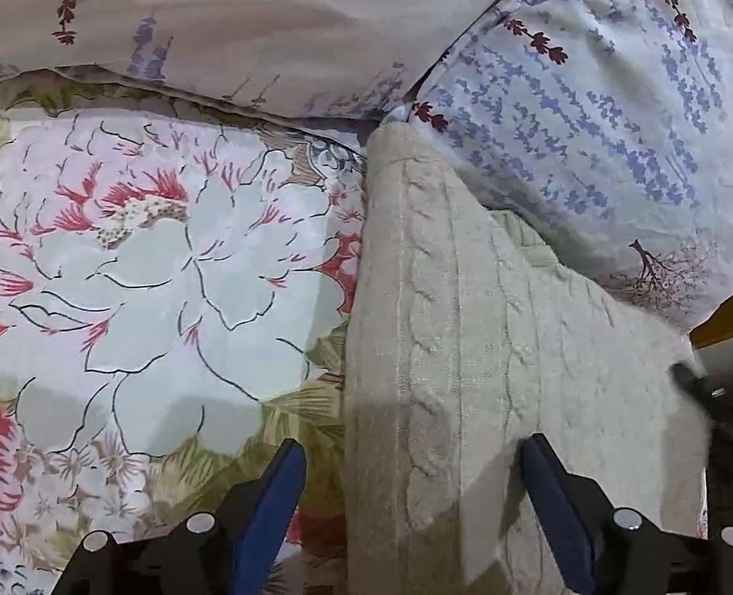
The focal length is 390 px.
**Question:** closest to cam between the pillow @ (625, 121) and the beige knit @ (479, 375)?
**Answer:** the beige knit

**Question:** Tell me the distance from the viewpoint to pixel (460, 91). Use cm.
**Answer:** 17.0 centimeters

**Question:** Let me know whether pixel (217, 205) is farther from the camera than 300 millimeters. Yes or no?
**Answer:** no

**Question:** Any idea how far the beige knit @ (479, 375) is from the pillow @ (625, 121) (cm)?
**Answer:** 16.0 centimeters

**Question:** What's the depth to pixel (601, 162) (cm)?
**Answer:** 17.3 centimeters

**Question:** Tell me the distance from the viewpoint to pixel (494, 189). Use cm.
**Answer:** 19.2 centimeters

